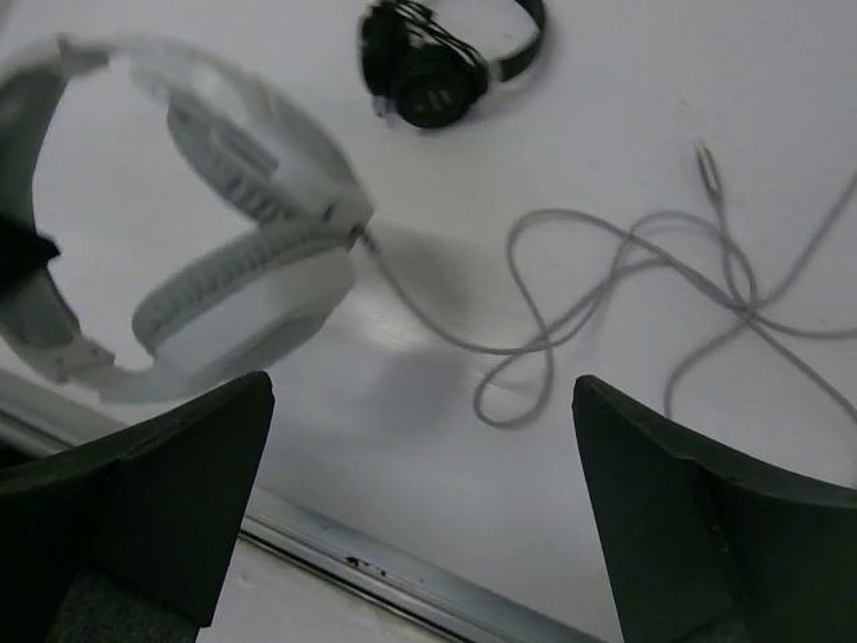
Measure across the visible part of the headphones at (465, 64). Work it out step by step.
Actual size ≈ 14.3 cm
Edges: (362, 64), (530, 64)
Apparent size = 530 - 362 = 168 px
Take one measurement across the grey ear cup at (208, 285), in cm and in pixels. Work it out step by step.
Actual size ≈ 10.1 cm
Edges: (133, 328), (316, 226)
Apparent size = √((316 - 133)² + (328 - 226)²) = 210 px
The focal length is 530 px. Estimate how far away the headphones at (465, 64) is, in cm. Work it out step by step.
Distance from the camera = focal length · actual size / apparent size = 530 · 14.3 / 168 = 45.1 cm
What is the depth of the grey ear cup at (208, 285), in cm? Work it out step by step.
Distance from the camera = focal length · actual size / apparent size = 530 · 10.1 / 210 = 25.5 cm
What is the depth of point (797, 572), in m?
0.056
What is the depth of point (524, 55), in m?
0.439
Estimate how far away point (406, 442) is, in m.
0.417
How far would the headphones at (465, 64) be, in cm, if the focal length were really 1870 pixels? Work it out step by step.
Distance from the camera = focal length · actual size / apparent size = 1870 · 14.3 / 168 = 159.2 cm
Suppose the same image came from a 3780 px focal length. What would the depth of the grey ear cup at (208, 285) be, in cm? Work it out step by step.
Distance from the camera = focal length · actual size / apparent size = 3780 · 10.1 / 210 = 181.8 cm
